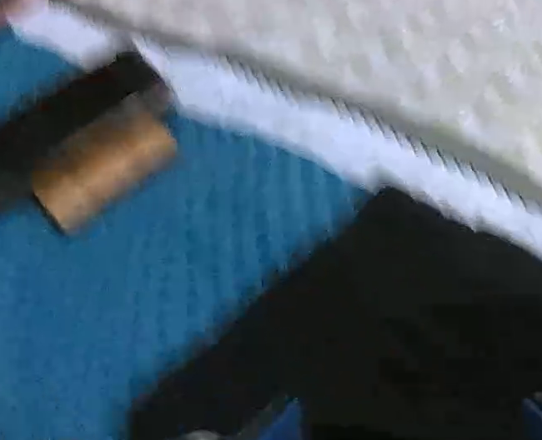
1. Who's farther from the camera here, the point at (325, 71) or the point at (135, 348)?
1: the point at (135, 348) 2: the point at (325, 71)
2
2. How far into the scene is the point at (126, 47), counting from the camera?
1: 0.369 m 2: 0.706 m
1
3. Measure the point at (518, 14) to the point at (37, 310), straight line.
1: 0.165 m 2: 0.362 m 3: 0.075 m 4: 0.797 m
2
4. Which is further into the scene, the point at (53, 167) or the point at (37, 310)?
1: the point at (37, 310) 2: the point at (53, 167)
2
